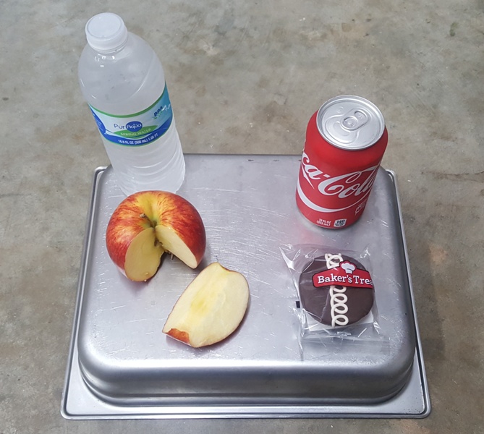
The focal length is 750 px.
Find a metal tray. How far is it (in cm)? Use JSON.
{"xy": [270, 322], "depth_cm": 61.6}
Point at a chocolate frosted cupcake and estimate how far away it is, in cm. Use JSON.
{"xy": [336, 290], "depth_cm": 60.0}
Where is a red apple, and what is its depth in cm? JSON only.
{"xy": [154, 233], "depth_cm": 61.2}
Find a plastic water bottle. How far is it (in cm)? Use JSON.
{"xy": [130, 107], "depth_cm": 62.8}
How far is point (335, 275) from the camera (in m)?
0.605
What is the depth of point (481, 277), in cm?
77.9
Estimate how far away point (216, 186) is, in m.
0.685
